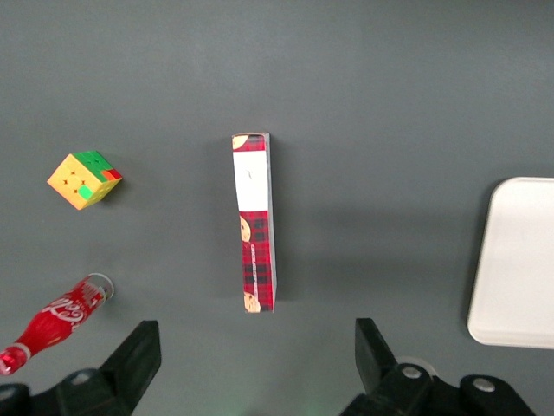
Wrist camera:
The gripper backs away from the cube near column 83, row 179 by moving to the right.
Compared with the red cola bottle, the jaws are further to the right in the image.
For the cube near column 83, row 179 to get to the red cookie box near column 257, row 235, it must be dragged across the image to the right.
Toward the cube near column 83, row 179, the red cola bottle must move in the image in this vertical direction: up.
Sliding the red cookie box near column 257, row 235 over to the red cola bottle would move it in the image in this vertical direction: down.
